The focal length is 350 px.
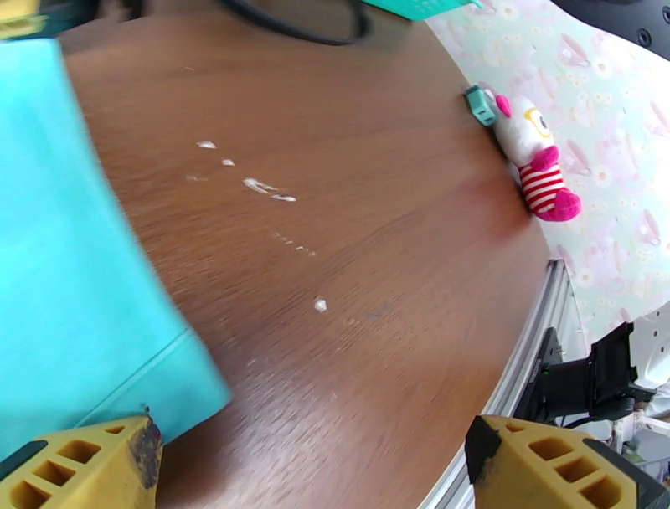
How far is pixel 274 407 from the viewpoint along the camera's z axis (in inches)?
5.65

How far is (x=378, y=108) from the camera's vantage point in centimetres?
25.5

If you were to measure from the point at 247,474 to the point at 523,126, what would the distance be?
0.456 meters

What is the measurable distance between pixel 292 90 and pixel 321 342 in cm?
15.3

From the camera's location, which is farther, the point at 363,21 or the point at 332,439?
the point at 363,21

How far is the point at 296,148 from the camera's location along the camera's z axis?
19.2cm

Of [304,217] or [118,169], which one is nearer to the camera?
[118,169]

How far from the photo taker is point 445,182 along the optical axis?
0.283m

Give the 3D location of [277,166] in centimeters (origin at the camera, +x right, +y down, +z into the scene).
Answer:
(-2.2, -5.2, 18.1)

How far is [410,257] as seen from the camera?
0.225 m

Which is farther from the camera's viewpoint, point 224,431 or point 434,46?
point 434,46

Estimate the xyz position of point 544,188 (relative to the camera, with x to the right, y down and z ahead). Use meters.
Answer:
(0.294, -0.099, 0.381)

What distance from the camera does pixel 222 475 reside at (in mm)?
120

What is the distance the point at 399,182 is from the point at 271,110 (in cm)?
10.4

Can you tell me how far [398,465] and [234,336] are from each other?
12.1cm

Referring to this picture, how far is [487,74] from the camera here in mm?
493

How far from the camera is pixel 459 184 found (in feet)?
0.990
